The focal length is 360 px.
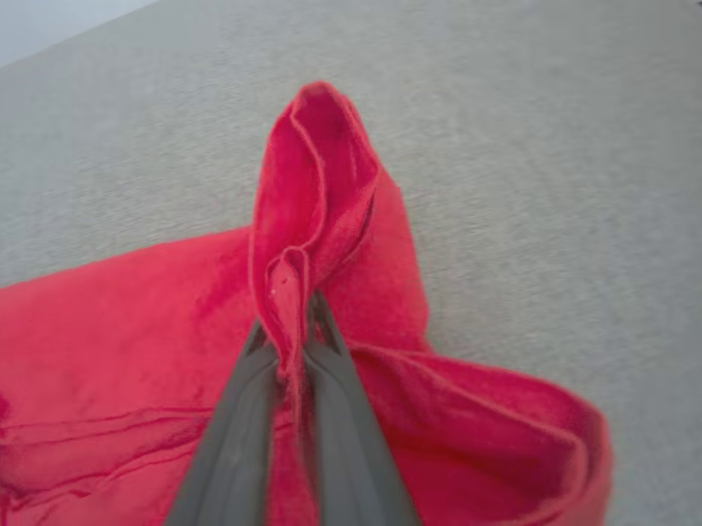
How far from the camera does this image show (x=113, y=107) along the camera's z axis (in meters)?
0.216

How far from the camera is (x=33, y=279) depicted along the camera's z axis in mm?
162

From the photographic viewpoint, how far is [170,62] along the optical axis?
0.766ft

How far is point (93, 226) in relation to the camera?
17.5 centimetres

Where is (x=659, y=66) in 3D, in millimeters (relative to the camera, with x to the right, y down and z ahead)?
(165, -105, 210)

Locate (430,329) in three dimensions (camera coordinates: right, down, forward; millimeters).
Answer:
(32, 28, 150)

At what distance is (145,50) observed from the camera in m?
0.245

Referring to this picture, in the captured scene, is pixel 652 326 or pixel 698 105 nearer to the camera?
pixel 652 326

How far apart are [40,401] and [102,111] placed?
0.590ft

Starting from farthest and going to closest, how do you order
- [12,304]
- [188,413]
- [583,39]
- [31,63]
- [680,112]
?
[31,63]
[583,39]
[680,112]
[12,304]
[188,413]

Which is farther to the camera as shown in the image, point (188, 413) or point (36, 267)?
point (36, 267)

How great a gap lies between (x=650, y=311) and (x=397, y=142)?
0.131m

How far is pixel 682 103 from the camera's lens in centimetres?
19.8

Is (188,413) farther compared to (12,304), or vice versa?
(12,304)

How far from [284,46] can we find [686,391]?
0.873 ft

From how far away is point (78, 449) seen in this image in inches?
5.03

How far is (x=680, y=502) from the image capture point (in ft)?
0.423

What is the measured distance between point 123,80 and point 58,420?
0.216 metres

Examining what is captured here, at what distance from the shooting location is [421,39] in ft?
0.733

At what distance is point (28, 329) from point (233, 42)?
21.2 centimetres

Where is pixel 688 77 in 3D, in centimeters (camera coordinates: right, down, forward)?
(17.9, -9.9, 20.7)

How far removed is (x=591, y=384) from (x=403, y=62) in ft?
0.612

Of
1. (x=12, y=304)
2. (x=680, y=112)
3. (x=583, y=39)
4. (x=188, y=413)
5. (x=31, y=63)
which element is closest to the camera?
(x=188, y=413)
